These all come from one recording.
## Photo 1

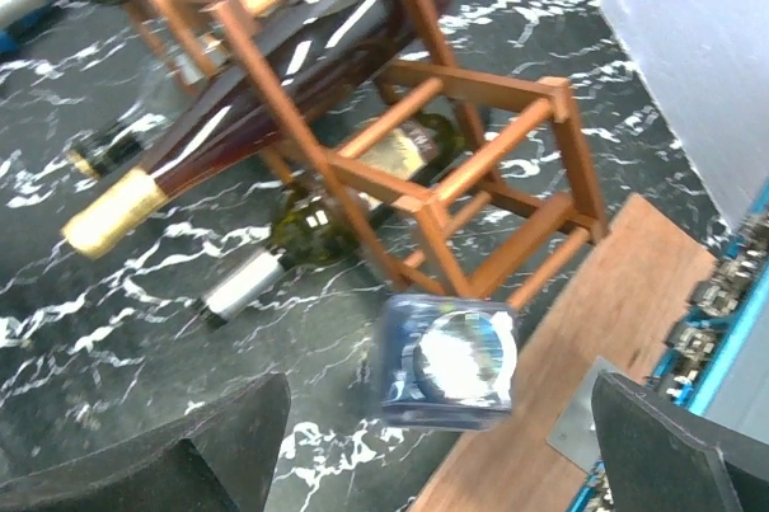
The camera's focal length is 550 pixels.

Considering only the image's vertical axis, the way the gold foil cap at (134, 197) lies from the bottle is down.
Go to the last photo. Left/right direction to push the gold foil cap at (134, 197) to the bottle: right.
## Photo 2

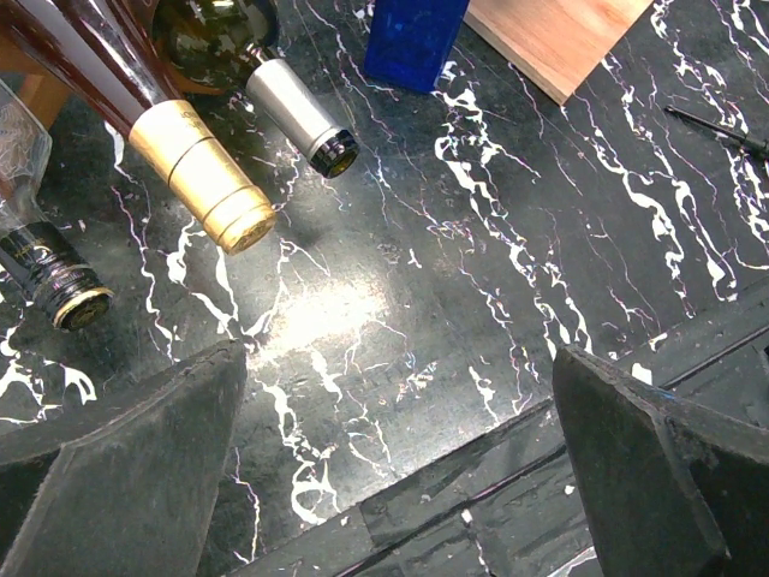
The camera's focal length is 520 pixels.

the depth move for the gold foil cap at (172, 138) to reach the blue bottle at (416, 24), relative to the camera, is farther
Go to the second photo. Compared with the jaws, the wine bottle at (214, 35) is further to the left in the image.
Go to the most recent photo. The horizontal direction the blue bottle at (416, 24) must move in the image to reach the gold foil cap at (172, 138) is left.
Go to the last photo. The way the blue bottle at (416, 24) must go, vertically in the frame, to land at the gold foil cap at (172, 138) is down.
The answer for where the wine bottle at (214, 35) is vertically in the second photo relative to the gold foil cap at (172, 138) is up.
